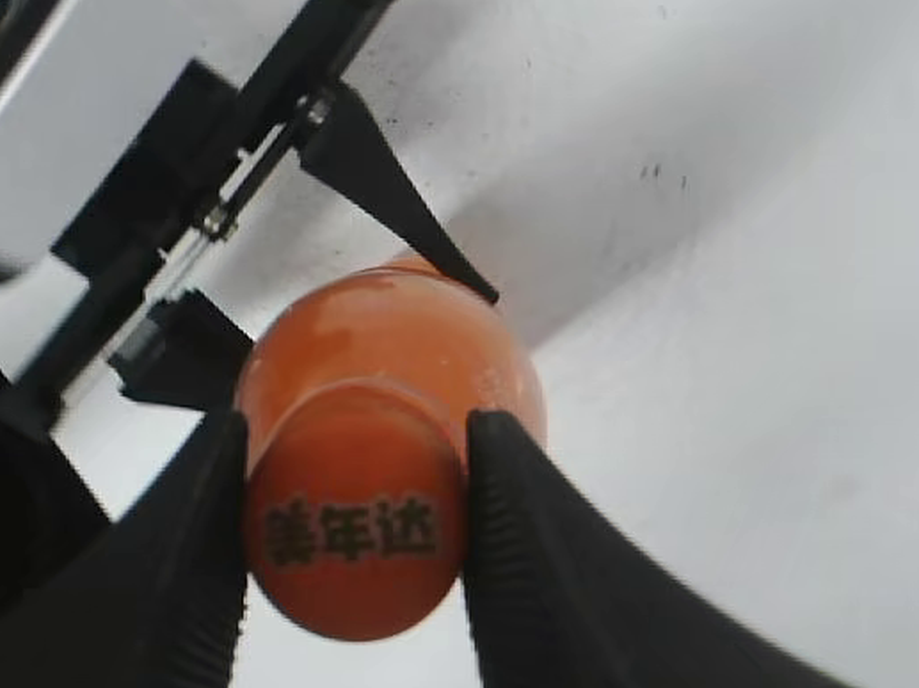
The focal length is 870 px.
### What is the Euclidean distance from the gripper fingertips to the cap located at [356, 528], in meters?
My estimate: 0.012 m.

